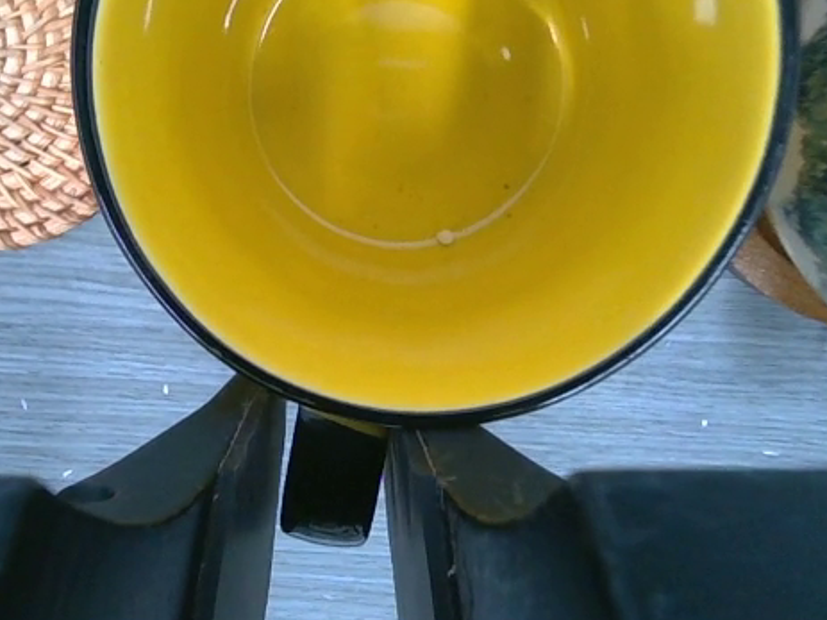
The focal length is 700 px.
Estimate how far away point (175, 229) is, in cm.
10.1
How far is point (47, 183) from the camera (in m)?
0.181
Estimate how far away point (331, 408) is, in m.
0.094
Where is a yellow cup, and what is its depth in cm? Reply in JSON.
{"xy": [434, 113], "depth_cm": 13.0}
